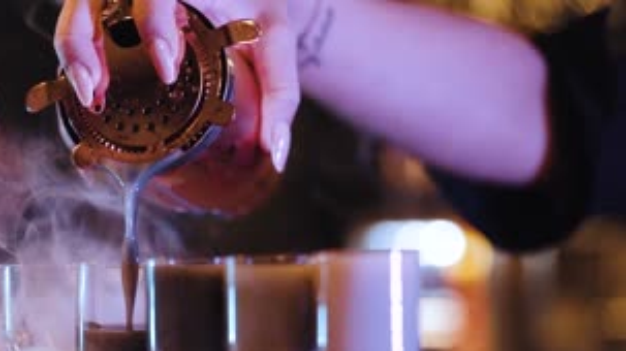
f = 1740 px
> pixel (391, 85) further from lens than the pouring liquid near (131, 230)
Yes.
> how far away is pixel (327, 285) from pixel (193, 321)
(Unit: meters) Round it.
Roughly 0.06 m.
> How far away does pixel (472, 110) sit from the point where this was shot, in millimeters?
Estimated at 979 mm.
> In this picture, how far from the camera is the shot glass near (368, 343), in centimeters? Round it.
Maybe 67 cm.
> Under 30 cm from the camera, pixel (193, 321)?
No.
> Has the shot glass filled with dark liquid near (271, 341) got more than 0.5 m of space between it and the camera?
Yes.
